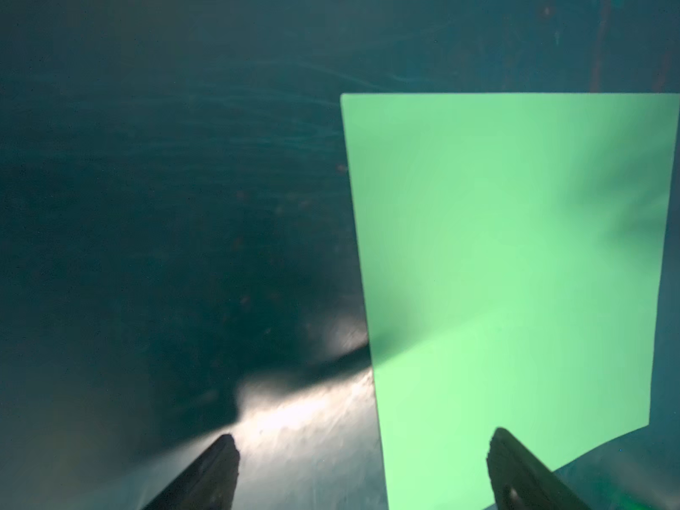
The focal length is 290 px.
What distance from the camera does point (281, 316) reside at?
0.11 m

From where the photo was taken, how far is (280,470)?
0.376 feet

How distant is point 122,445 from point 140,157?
0.09m

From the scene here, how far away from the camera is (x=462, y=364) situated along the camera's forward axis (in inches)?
5.19

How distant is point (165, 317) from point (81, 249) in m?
0.03

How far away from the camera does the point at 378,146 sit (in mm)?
108

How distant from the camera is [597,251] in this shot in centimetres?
14.6

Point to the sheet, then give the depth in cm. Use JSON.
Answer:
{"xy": [509, 264], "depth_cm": 13.2}

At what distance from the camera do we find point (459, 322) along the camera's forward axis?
12.8 centimetres

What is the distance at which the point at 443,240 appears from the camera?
12.0 cm

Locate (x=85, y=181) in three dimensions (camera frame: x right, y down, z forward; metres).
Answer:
(-0.071, -0.019, 0.088)

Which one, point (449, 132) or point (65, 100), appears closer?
point (65, 100)

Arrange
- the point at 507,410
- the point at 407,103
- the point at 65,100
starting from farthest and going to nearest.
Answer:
the point at 507,410, the point at 407,103, the point at 65,100

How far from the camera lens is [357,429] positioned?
0.398ft

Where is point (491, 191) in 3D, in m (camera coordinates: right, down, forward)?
(0.068, -0.026, 0.123)

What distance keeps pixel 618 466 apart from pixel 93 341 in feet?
1.02

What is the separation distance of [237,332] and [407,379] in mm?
75

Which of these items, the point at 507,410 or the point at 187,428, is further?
the point at 507,410
